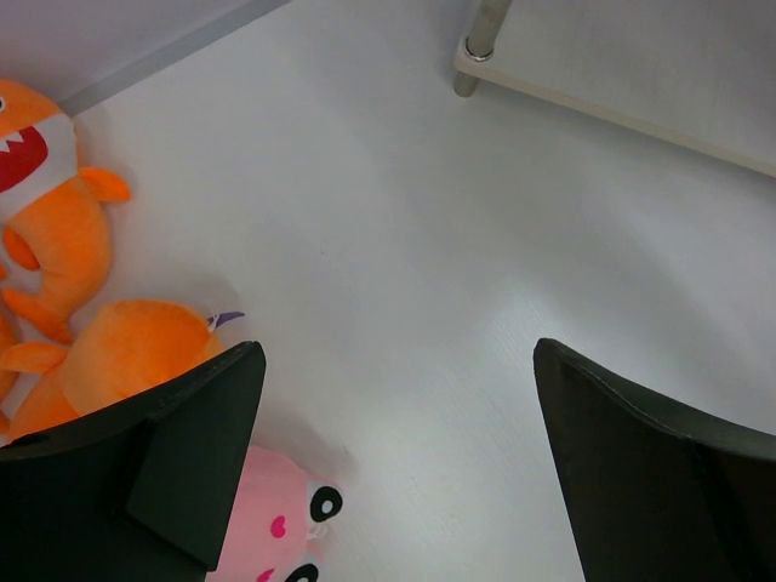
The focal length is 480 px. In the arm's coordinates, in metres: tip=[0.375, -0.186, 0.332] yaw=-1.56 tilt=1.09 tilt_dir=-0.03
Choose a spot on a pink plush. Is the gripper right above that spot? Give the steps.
Pink plush: pixel (281, 509)
Where the gripper would land: (376, 381)
Error right in the picture ≈ -0.074 m
Error up in the picture ≈ -0.098 m
Picture right, in the arm's axes = (cos(yaw), sin(yaw)) = (cos(-1.56), sin(-1.56)) = (0.011, -1.000)
Picture up, in the arm's axes = (-sin(yaw), cos(yaw)) = (1.000, 0.011)
Move = error right · picture right + error up · picture up = -0.074 · (0.011, -1.000) + (-0.098) · (1.000, 0.011) = (-0.099, 0.073) m
Target = tip + move = (0.375, -0.186) + (-0.099, 0.073) = (0.276, -0.113) m
Length of the move = √((-0.099)² + 0.073²) = 0.123 m
Lined up (within 0.02 m)? 0.123 ≥ 0.02, so no
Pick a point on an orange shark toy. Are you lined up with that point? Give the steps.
Orange shark toy: pixel (57, 235)
Where the gripper would land: (376, 381)
Error right in the picture ≈ -0.276 m
Error up in the picture ≈ 0.120 m
Picture right, in the arm's axes = (cos(yaw), sin(yaw)) = (cos(-1.56), sin(-1.56)) = (0.011, -1.000)
Picture up, in the arm's axes = (-sin(yaw), cos(yaw)) = (1.000, 0.011)
Move = error right · picture right + error up · picture up = -0.276 · (0.011, -1.000) + 0.120 · (1.000, 0.011) = (0.117, 0.277) m
Target = tip + move = (0.375, -0.186) + (0.117, 0.277) = (0.492, 0.091) m
Length of the move = √(0.117² + 0.277²) = 0.301 m
Lined up (within 0.02 m)? 0.301 ≥ 0.02, so no
